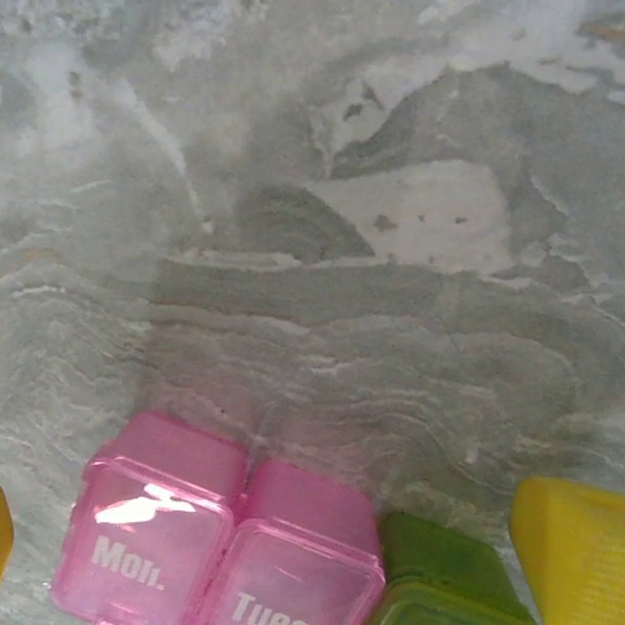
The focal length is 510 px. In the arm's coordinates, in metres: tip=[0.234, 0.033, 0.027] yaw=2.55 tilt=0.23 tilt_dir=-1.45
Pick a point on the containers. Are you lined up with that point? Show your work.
Containers: pixel (229, 548)
Spot straight below the gripper: (265, 485)
Offset right in the picture ≈ -0.006 m
Offset up in the picture ≈ -0.010 m
Picture right, in the arm's axes = (cos(yaw), sin(yaw)) = (cos(2.55), sin(2.55)) = (-0.830, 0.558)
Picture up, in the arm's axes = (-sin(yaw), cos(yaw)) = (-0.558, -0.830)
Move = offset right · picture right + offset up · picture up = -0.006 · (-0.830, 0.558) + (-0.010) · (-0.558, -0.830) = (0.011, 0.005) m
Target = tip + move = (0.234, 0.033) + (0.011, 0.005) = (0.245, 0.038) m
Length of the move = √(0.011² + 0.005²) = 0.012 m
Lined up (within 0.02 m)? 0.012 < 0.02, so yes
